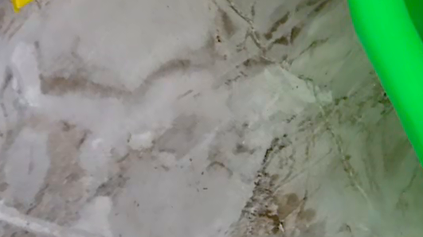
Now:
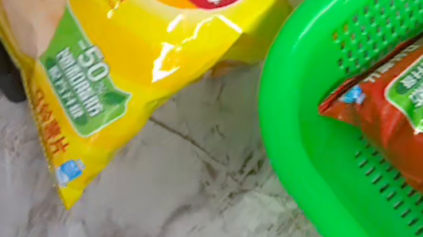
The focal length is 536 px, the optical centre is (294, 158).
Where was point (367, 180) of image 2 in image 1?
out of view
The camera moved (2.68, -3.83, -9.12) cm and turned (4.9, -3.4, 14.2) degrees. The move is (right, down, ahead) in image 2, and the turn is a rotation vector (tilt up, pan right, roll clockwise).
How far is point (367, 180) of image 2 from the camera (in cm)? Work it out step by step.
Match in image 1: out of view, so can't triangulate
Estimated depth ≈ 33.5 cm
